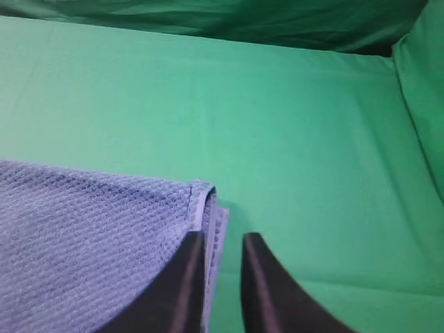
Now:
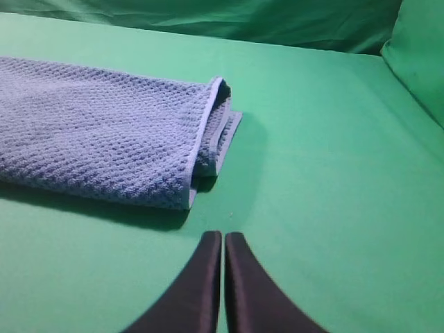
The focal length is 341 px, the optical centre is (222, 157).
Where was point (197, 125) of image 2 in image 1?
hidden
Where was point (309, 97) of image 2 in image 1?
[304, 162]
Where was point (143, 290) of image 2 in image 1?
out of view
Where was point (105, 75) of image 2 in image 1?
[68, 182]
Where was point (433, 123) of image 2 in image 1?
[436, 199]
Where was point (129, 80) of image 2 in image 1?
[97, 187]
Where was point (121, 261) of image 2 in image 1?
out of view
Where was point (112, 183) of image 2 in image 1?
out of view
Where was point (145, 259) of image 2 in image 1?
out of view
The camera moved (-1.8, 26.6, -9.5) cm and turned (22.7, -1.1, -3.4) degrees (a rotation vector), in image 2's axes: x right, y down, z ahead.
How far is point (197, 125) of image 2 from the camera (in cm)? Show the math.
Match in image 1: hidden, so can't triangulate
Depth ≈ 33.1 cm
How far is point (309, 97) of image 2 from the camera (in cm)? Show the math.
Match in image 1: (304, 162)
Lens distortion: small
With the camera's turn undone = (304, 162) rotated by (-22.7, 1.1, 3.4) degrees = (314, 312)
Shift in y = 312 - 97 = 215 px
Pixels from centre = 312 - 157 = 155 px
Depth = (focal length × move down - pixels from centre × move ahead) / shift = (341 × 26.6 - 155 × (-9.5)) / 215 = (9070.6 - (-1472.5)) / 215 = 10543.1 / 215 = 49.0 cm
